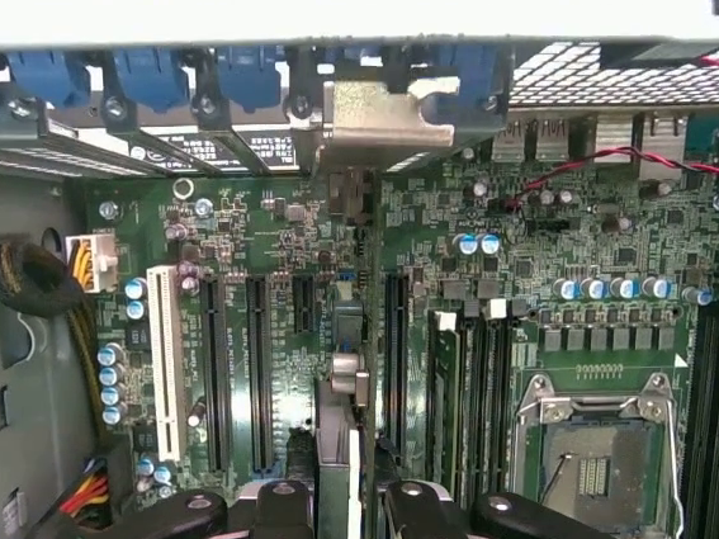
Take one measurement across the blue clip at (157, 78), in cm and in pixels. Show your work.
True span ≈ 1.3 cm
Opposite edges: (119, 81), (187, 77)
Span in pixels = √((187 - 119)² + (81 - 77)²) = 68 px
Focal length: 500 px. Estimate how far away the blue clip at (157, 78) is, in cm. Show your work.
Distance = focal length · true span / span in pixels = 500 · 1.3 / 68 = 9.6 cm
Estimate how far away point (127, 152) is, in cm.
15.2
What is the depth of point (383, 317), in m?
0.224
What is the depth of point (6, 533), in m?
0.171
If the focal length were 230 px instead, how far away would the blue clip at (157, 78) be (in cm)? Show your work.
Distance = focal length · true span / span in pixels = 230 · 1.3 / 68 = 4.4 cm
